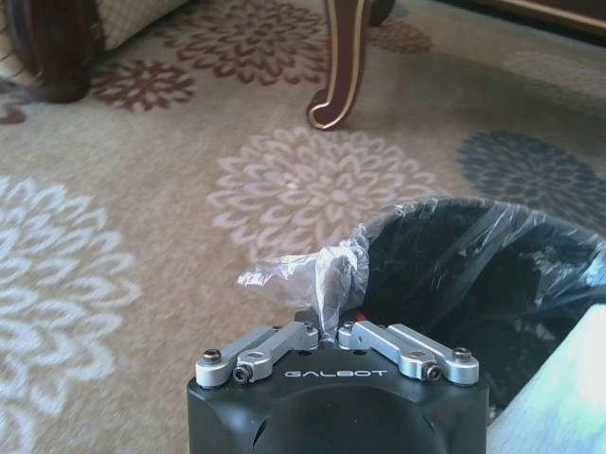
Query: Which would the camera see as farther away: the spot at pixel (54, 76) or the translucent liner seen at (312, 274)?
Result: spot at pixel (54, 76)
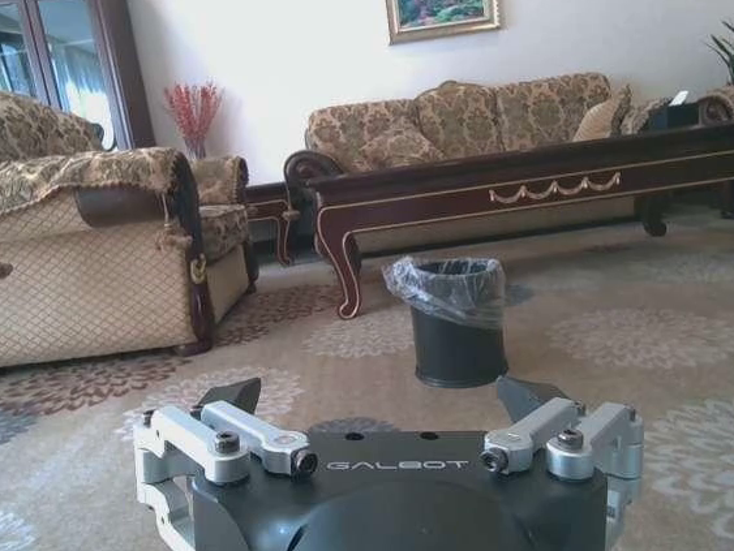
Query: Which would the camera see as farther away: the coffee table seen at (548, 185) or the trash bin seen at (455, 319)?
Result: coffee table
